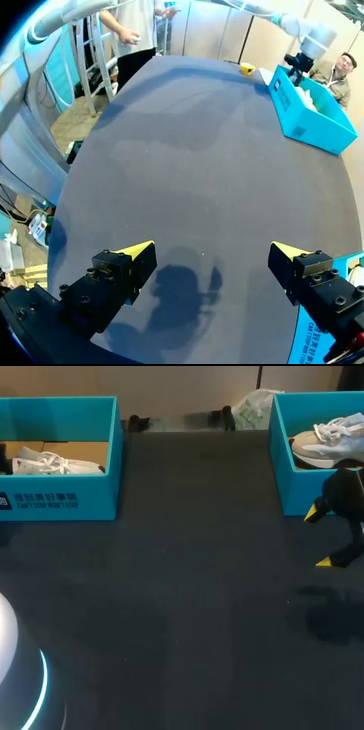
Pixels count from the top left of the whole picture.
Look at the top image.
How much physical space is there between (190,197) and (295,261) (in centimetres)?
28.8

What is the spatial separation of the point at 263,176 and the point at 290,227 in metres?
0.150

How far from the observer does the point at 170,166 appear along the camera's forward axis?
0.386 m

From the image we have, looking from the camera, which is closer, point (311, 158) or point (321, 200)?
point (321, 200)

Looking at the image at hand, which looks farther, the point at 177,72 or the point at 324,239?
the point at 177,72

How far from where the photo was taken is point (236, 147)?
41.2 cm

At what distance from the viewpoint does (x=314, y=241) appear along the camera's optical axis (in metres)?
0.283

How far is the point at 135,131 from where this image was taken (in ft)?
1.449

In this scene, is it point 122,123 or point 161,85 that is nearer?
point 122,123

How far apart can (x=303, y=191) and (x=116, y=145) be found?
542 millimetres

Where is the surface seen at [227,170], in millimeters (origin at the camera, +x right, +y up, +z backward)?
(112, 29, -379)

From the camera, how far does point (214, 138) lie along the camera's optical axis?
0.426m

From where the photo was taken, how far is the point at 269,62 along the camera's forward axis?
1.372 metres

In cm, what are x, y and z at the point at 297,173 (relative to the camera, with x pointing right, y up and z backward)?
(33.1, 2.6, -37.4)

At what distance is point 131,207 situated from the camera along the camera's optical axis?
34.0 cm

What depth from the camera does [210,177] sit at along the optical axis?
0.371 m

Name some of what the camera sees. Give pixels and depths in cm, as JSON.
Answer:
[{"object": "dark table", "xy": [210, 174], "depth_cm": 37.4}]

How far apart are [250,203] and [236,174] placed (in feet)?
0.260
